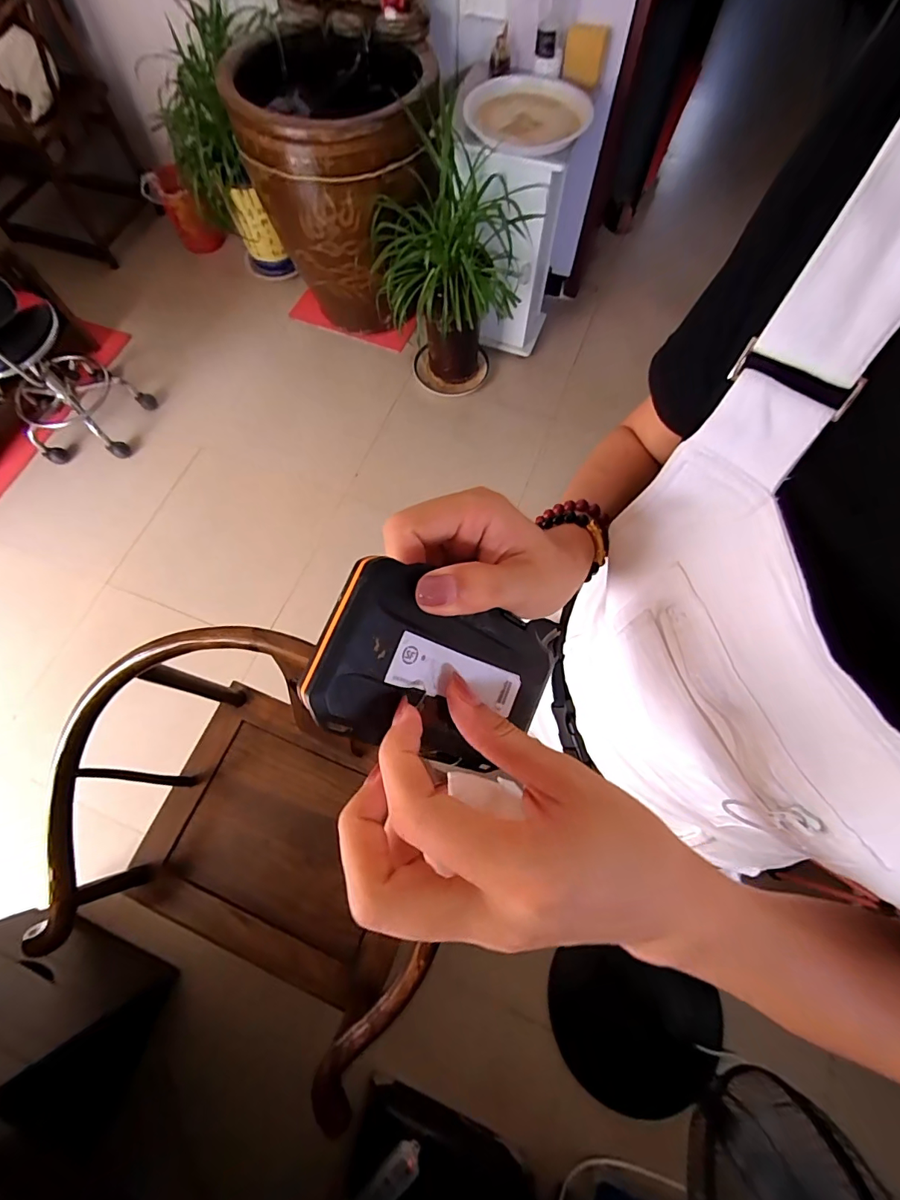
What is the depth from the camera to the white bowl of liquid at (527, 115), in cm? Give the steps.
Opposite edges: (463, 101), (590, 124)
Physical size parallel to the image plane: about 34.8 cm
Size in the image = sqrt((590 - 463)^2 + (124 - 101)^2) = 129 px
Focal length: about 460 px
Distance from the camera = focal length * physical size / size in the image = 460 * 34.8 / 129 = 124.1 cm
